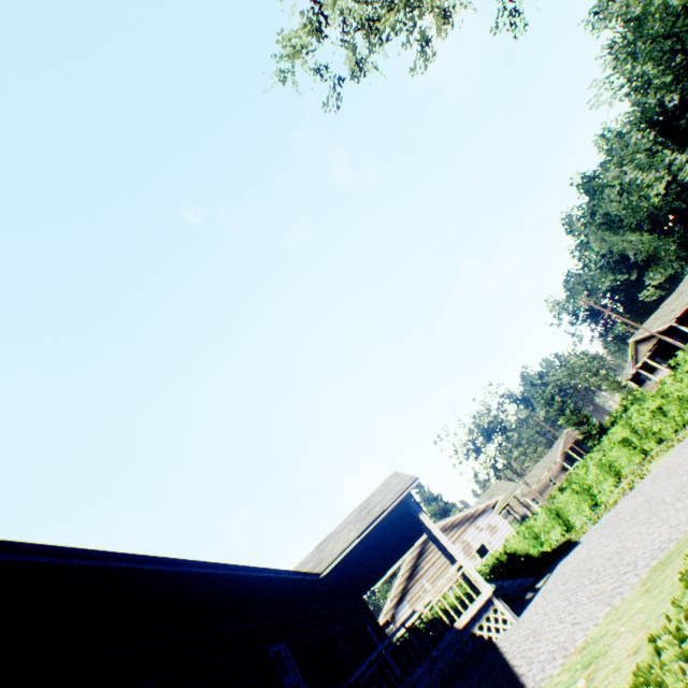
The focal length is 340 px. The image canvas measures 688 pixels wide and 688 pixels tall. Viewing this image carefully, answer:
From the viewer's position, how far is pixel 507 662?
22.2 feet

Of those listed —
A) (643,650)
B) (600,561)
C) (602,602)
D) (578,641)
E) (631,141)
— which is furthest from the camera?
(631,141)

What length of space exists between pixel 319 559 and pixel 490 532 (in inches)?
658

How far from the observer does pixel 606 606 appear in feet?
17.4

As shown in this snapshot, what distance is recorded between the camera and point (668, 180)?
6031 cm

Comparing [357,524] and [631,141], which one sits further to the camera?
[631,141]

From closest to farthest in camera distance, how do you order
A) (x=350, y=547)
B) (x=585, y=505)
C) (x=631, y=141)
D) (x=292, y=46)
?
(x=350, y=547), (x=292, y=46), (x=585, y=505), (x=631, y=141)

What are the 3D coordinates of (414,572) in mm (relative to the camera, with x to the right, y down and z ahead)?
(4884, 15844, 23859)

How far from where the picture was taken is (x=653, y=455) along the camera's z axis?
16.2 m

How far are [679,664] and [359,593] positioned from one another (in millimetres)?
18675

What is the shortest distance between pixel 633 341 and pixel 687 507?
48.4 m

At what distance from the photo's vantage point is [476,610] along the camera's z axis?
9.79m

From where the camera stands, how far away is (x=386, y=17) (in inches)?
597

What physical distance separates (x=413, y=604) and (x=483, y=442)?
31.3 metres

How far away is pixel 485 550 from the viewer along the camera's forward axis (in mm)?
31625

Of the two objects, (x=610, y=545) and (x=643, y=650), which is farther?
(x=610, y=545)

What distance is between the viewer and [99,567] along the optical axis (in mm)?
4109

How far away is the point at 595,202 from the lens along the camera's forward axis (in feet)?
237

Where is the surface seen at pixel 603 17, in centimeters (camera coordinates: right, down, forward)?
(3755, -4718, 4975)

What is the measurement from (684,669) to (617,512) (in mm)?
12106

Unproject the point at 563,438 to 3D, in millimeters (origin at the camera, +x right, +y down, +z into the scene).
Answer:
(41459, 17739, 64875)

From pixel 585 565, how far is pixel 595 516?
829 cm

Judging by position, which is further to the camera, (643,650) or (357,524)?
(357,524)
